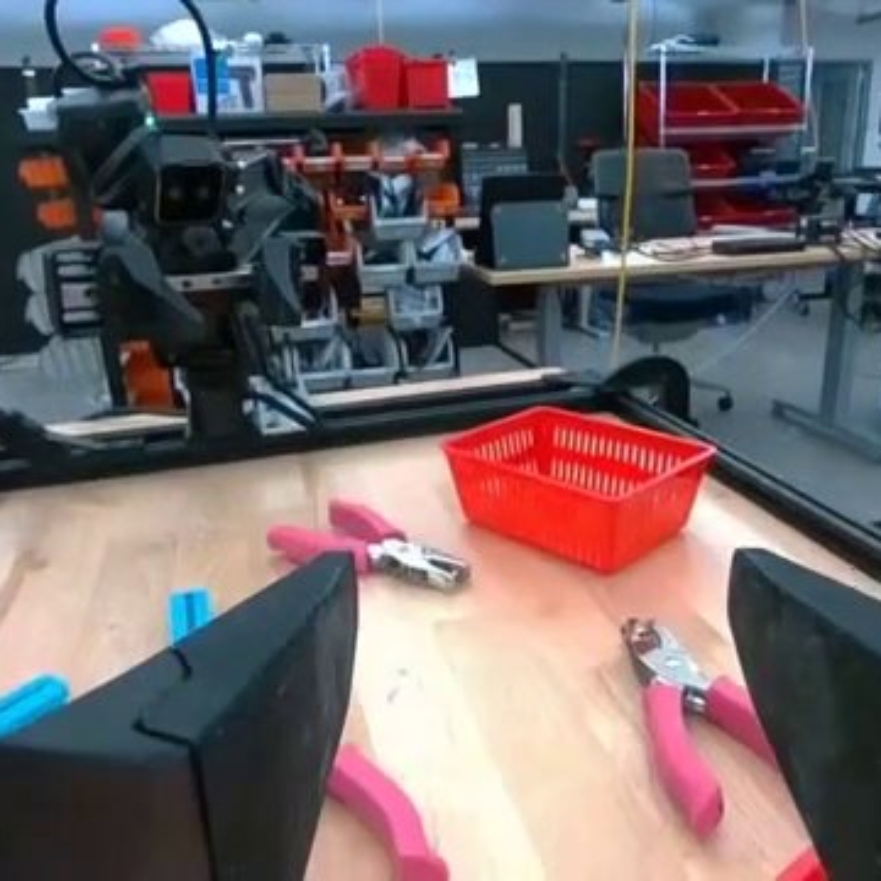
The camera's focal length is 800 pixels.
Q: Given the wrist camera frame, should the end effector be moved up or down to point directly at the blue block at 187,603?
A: The gripper, to aim squarely at the blue block at 187,603, must move in the image down.
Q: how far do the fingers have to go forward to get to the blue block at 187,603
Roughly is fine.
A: In the pointing direction, the distance still to close between the jaws and the blue block at 187,603 is 29 cm.
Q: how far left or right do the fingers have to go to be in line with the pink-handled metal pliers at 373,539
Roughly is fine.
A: Lining my fingers up with the pink-handled metal pliers at 373,539 takes a sideways move of 7 cm to the left.
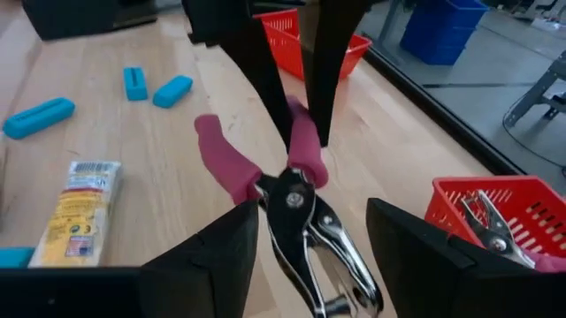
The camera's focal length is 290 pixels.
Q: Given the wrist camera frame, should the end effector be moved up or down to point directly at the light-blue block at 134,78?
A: The gripper, to aim squarely at the light-blue block at 134,78, must move in the image up.
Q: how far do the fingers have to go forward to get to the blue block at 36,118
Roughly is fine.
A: In the pointing direction, the distance still to close between the jaws and the blue block at 36,118 is 16 cm.
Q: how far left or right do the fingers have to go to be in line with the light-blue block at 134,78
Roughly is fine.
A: Lining my fingers up with the light-blue block at 134,78 takes a sideways move of 19 cm to the left.
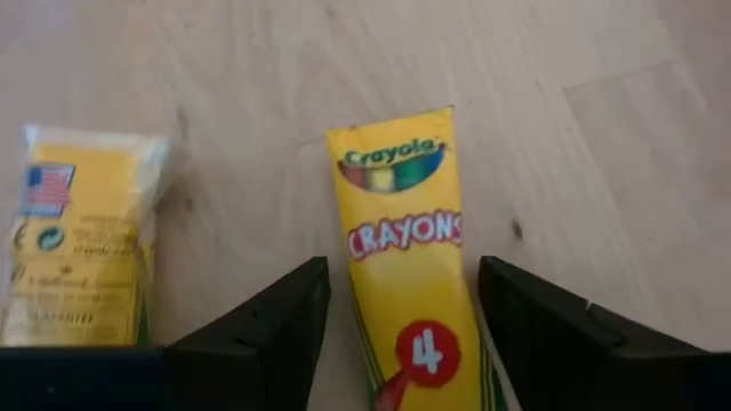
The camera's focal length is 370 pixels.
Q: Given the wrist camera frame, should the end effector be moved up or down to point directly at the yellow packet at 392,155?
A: The gripper, to aim squarely at the yellow packet at 392,155, must move in the image up.
